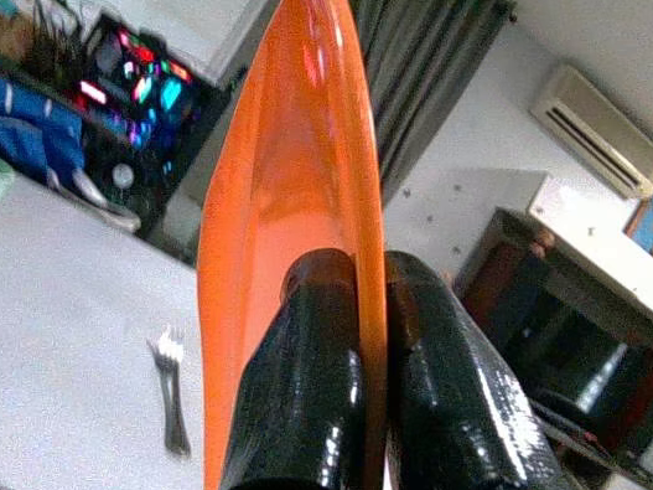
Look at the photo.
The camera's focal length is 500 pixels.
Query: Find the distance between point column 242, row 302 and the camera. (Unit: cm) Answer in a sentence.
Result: The range from the camera to point column 242, row 302 is 17.8 cm.
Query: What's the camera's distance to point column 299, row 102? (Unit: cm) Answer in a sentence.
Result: The camera depth at point column 299, row 102 is 15.1 cm.
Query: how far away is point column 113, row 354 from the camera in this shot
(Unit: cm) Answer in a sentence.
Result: Point column 113, row 354 appears at a camera distance of 45.6 cm.
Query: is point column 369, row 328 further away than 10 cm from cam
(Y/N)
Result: N.
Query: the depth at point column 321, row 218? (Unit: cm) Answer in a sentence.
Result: The photo places point column 321, row 218 at a depth of 13.8 cm.
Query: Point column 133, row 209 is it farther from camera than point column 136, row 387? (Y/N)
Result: Y.
